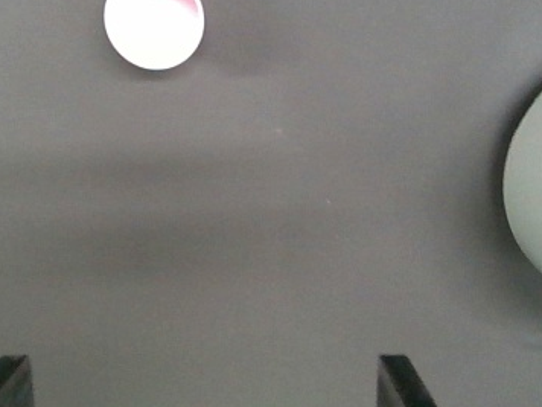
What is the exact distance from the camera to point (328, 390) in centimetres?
66.3

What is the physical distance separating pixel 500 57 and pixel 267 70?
209 mm

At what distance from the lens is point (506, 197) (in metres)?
0.55

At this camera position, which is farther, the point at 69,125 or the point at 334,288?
the point at 334,288

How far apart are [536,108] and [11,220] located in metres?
0.51

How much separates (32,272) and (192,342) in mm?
186

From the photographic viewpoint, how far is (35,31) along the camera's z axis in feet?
1.72

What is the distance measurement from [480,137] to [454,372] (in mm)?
259

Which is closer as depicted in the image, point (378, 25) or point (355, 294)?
point (378, 25)

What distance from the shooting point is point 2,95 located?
1.793 feet

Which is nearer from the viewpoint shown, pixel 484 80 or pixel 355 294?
pixel 484 80

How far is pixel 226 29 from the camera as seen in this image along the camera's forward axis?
20.66 inches

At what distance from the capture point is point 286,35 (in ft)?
1.73

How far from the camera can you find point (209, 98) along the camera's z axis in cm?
54.7

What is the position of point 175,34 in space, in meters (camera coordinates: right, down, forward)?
(-0.083, -0.148, 0.504)

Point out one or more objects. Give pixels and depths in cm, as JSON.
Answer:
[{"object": "pink cup", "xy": [151, 19], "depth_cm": 50.3}]

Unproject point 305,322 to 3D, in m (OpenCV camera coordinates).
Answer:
(0.035, 0.124, 0.632)

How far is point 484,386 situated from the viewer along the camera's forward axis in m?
0.66
